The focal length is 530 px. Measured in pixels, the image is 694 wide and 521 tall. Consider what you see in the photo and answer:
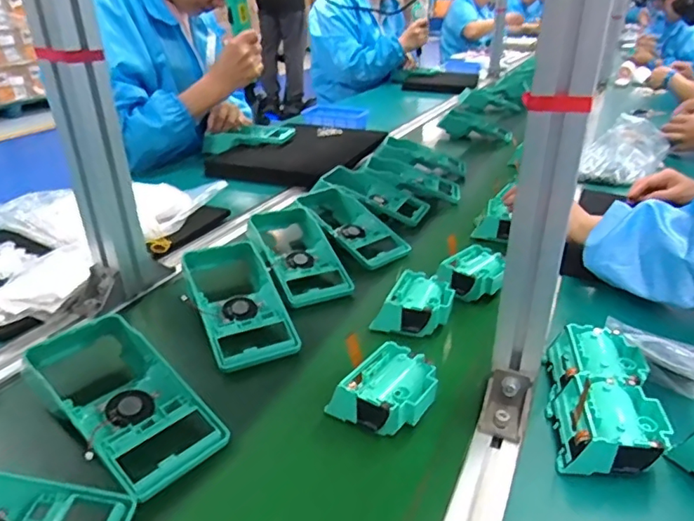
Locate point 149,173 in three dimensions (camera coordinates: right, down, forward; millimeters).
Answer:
(-381, -169, 1091)

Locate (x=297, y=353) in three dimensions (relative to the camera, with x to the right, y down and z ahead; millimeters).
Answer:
(-48, 94, 539)

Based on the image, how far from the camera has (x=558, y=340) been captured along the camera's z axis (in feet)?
1.61

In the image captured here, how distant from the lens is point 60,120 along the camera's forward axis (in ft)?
1.82

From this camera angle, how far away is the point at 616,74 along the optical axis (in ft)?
7.09

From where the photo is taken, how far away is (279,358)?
0.53m

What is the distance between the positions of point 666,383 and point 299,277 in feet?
1.34

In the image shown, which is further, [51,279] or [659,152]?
[659,152]

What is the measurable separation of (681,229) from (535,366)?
0.25 metres

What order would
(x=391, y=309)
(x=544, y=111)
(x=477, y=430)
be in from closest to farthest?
(x=544, y=111), (x=477, y=430), (x=391, y=309)

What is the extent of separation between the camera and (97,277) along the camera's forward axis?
0.62 meters

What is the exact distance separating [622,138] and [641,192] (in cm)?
23.4

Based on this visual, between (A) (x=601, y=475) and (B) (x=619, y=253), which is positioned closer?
(A) (x=601, y=475)

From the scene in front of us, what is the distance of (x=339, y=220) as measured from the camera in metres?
0.83

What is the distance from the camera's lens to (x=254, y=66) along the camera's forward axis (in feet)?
3.36

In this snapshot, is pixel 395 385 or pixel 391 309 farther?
pixel 391 309

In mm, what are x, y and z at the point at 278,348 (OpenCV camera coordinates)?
(-65, 87, 534)

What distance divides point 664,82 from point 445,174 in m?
1.19

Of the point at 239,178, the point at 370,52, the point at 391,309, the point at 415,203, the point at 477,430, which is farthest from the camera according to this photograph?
the point at 370,52

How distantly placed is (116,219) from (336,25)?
5.515ft

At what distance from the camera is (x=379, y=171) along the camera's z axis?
0.91 metres

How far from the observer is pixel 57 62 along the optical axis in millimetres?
522

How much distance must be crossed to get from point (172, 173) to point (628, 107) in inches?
68.55
